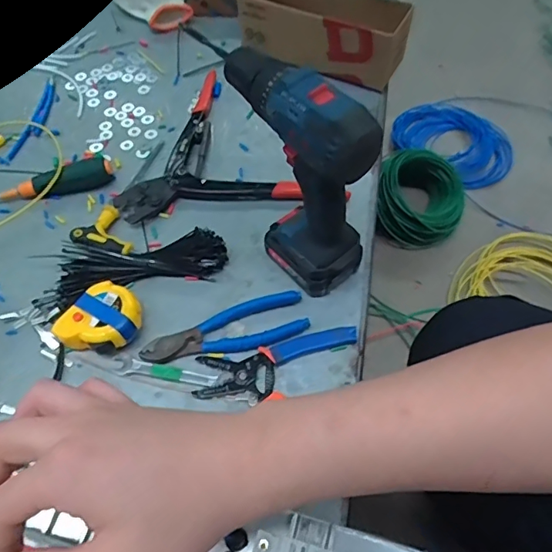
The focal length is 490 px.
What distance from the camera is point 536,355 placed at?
0.929 feet

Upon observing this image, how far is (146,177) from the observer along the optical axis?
61.2 cm

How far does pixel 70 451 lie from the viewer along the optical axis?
0.773 feet

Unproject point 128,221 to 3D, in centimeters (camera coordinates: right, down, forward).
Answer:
(-17.3, -6.4, 58.0)

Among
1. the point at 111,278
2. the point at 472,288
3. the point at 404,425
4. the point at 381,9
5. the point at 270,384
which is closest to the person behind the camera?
the point at 404,425

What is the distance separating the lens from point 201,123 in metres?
0.658

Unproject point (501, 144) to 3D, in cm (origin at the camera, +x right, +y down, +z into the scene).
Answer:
(60.0, -35.0, 131.7)

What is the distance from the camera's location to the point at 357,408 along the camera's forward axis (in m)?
0.266

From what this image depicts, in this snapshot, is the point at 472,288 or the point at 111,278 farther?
the point at 472,288

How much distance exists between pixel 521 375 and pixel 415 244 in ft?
2.756

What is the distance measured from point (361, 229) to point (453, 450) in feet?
1.133

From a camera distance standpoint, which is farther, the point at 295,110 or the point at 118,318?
the point at 118,318

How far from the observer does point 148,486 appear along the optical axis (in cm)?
23.4

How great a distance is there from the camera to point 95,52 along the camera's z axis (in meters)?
0.771

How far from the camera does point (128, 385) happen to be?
47.4 cm

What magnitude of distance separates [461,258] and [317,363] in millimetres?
733

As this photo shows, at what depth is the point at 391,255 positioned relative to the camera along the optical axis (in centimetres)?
108.8

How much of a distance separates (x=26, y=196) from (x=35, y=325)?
0.595ft

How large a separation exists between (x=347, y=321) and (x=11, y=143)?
511 mm

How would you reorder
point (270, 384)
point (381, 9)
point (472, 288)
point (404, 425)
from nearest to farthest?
point (404, 425), point (270, 384), point (381, 9), point (472, 288)

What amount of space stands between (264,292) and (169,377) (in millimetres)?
128

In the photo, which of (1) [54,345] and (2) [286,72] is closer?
(2) [286,72]

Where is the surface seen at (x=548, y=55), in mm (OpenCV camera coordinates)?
(917, -740, 1663)
